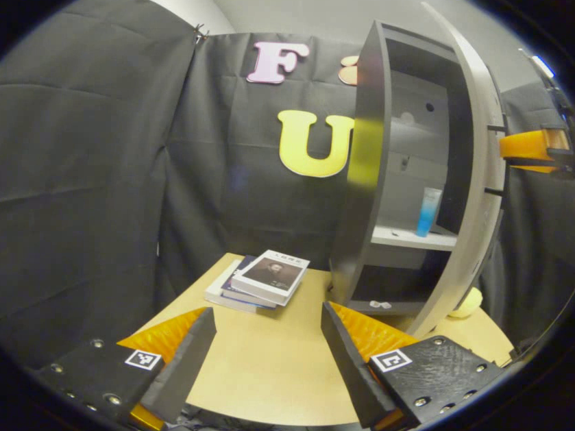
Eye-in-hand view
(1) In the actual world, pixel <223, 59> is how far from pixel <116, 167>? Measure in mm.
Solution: About 740 mm.
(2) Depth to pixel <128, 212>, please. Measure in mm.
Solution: About 746 mm.
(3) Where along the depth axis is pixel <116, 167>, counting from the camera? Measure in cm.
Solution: About 64.0 cm.
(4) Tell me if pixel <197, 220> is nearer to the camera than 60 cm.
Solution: No.
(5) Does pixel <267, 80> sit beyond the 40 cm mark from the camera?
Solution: Yes.
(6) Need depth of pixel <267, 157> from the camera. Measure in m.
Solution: About 0.825 m.
